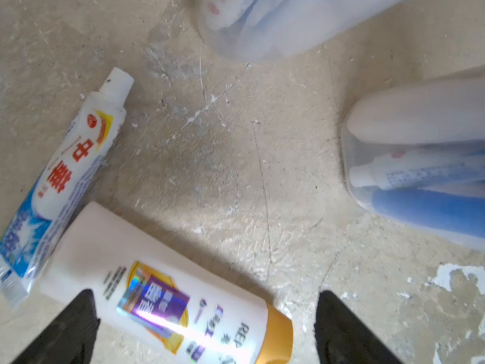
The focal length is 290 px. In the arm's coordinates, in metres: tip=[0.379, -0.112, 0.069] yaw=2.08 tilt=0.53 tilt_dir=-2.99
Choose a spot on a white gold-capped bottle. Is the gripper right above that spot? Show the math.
White gold-capped bottle: at (167, 301)
Where the gripper would land: (189, 263)
Offset right in the picture: about -0.011 m
Offset up in the picture: about -0.013 m
Picture right, in the arm's axes = (cos(yaw), sin(yaw)) = (cos(2.08), sin(2.08)) = (-0.487, 0.873)
Picture up, in the arm's axes = (-sin(yaw), cos(yaw)) = (-0.873, -0.487)
Move = offset right * picture right + offset up * picture up = -0.011 * (-0.487, 0.873) + (-0.013) * (-0.873, -0.487) = (0.017, -0.003) m
Goal = tip + move = (0.379, -0.112) + (0.017, -0.003) = (0.396, -0.115) m
Length of the move = sqrt(0.017^2 + (-0.003)^2) = 0.017 m
Lined up (within 0.02 m)? 0.017 < 0.02, so yes
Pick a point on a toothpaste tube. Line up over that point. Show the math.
Toothpaste tube: at (60, 186)
Where the gripper would land: (189, 263)
Offset right in the picture: about -0.055 m
Offset up in the picture: about 0.034 m
Picture right, in the arm's axes = (cos(yaw), sin(yaw)) = (cos(2.08), sin(2.08)) = (-0.487, 0.873)
Picture up, in the arm's axes = (-sin(yaw), cos(yaw)) = (-0.873, -0.487)
Move = offset right * picture right + offset up * picture up = -0.055 * (-0.487, 0.873) + 0.034 * (-0.873, -0.487) = (-0.003, -0.065) m
Goal = tip + move = (0.379, -0.112) + (-0.003, -0.065) = (0.376, -0.177) m
Length of the move = sqrt((-0.003)^2 + (-0.065)^2) = 0.065 m
Lined up already (within 0.02 m)? 0.065 >= 0.02, so no
